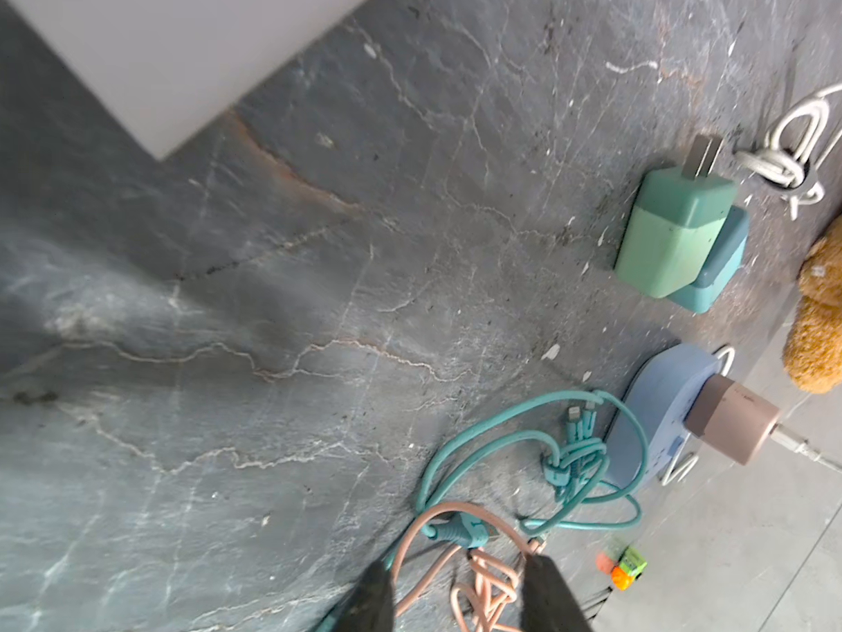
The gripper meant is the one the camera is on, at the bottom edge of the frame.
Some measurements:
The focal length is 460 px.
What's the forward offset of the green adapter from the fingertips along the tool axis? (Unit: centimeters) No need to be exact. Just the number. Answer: 12
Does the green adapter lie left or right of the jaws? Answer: right
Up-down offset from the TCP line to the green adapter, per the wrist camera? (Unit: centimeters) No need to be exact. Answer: up by 5
